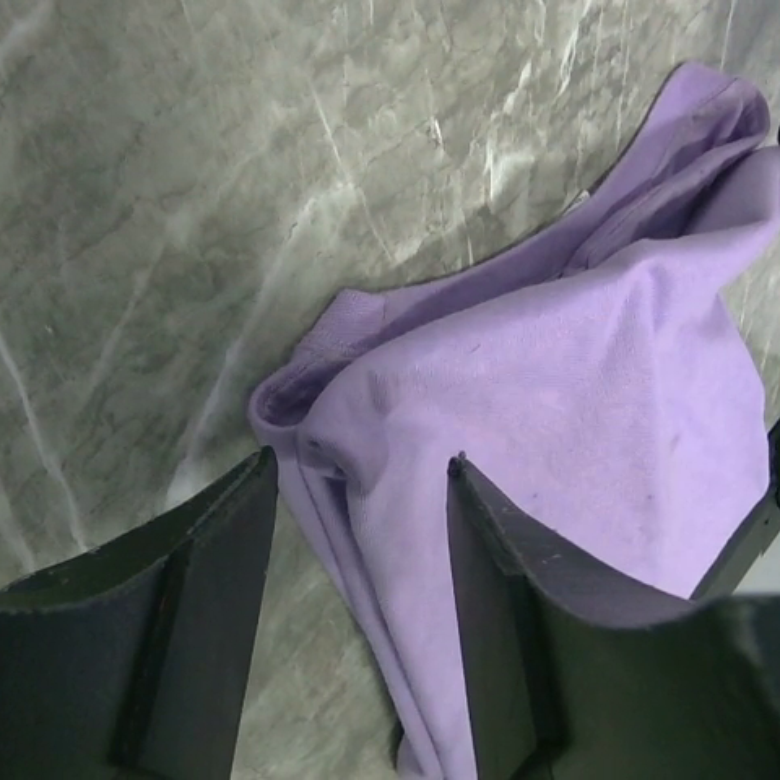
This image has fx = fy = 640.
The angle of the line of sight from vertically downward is 44 degrees.
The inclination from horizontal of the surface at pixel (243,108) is 0 degrees.
